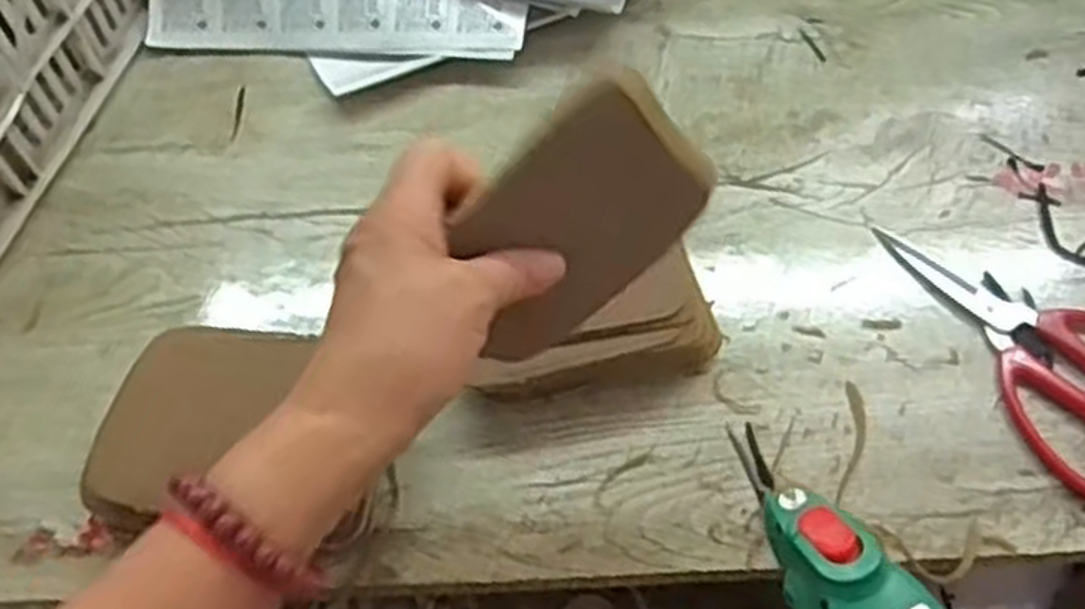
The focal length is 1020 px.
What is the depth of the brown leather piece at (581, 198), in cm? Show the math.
Edges: (480, 354), (709, 160)
True size: about 12.2 cm
Size in pixels = sqrt((709 - 480)^2 + (354 - 160)^2) = 300 px
Distance from the camera = focal length * true size / size in pixels = 1020 * 12.2 / 300 = 41.5 cm
